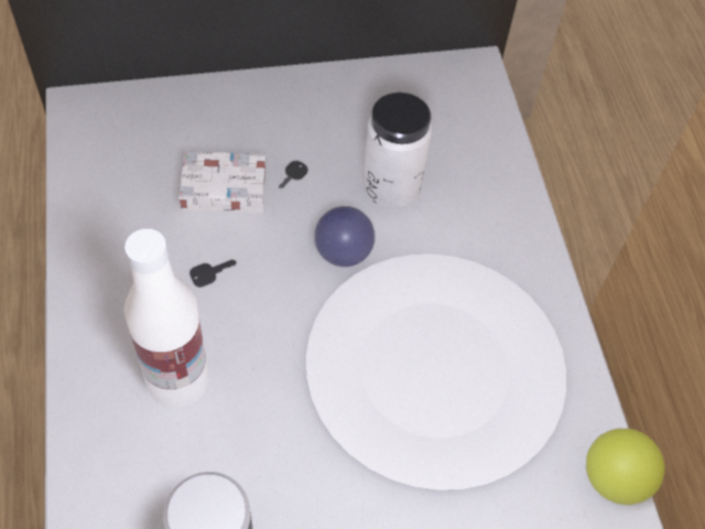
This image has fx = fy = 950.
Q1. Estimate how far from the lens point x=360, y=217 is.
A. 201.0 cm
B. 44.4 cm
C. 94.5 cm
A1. C

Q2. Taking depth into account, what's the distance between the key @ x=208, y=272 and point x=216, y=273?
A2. 0.8 cm.

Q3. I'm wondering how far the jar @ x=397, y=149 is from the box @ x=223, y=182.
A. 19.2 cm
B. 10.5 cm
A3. A

